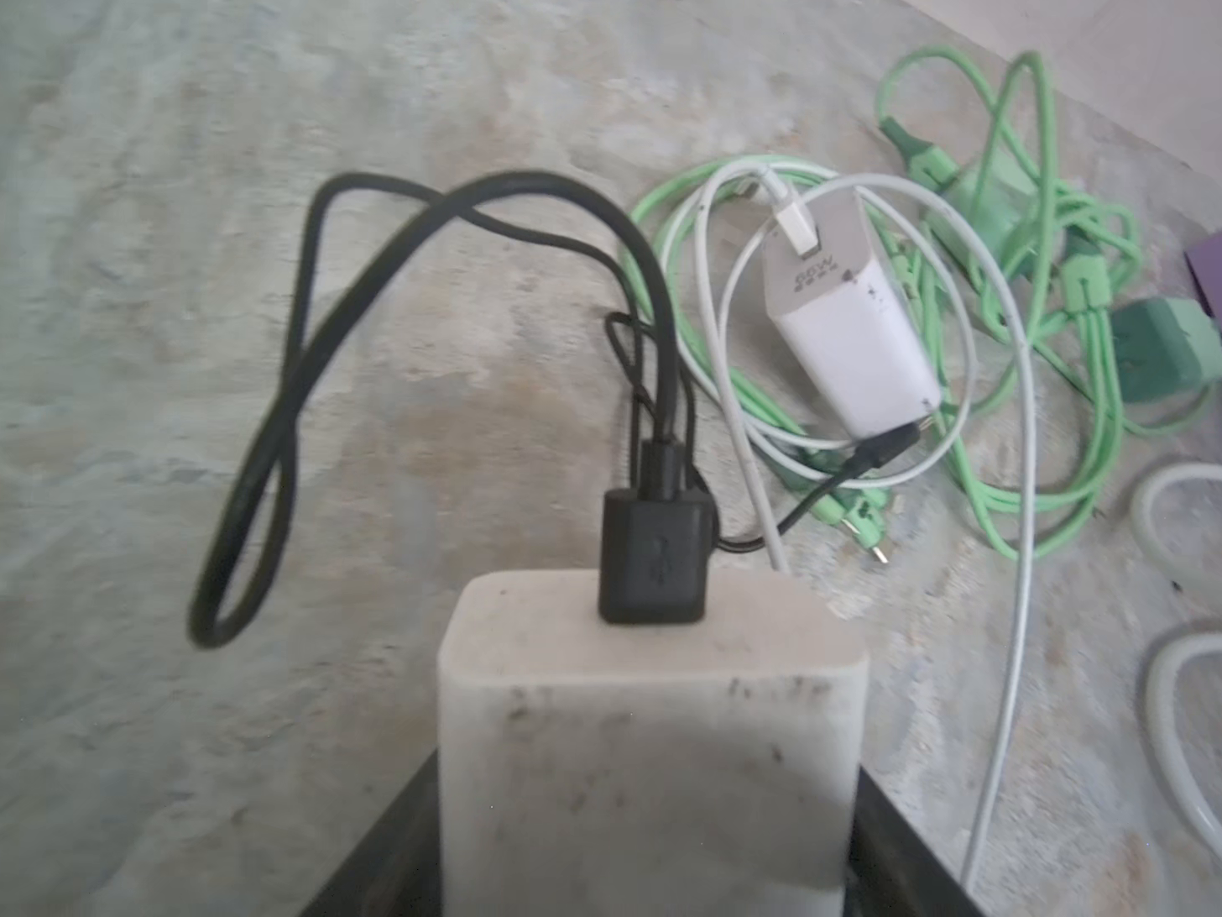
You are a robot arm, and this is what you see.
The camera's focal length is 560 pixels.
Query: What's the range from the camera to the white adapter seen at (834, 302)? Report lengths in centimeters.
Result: 14.5
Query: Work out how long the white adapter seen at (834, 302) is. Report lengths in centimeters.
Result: 5.3
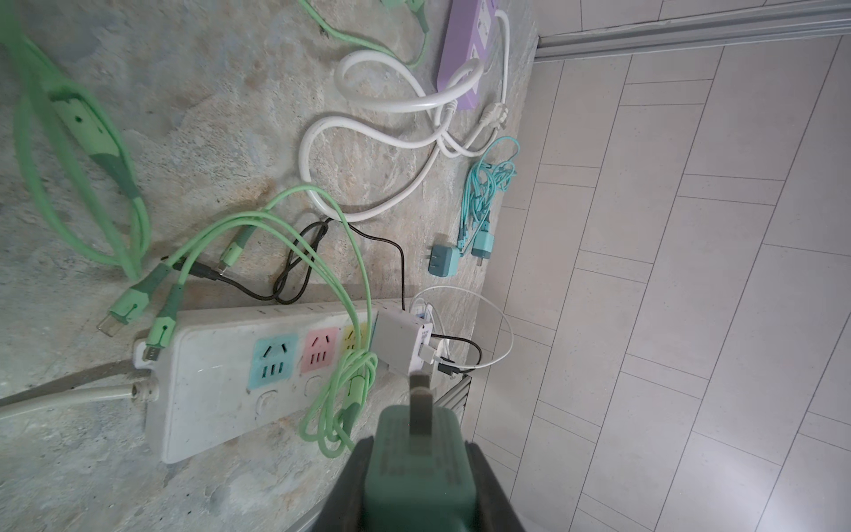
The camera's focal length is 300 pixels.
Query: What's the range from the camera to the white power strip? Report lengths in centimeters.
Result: 19.4
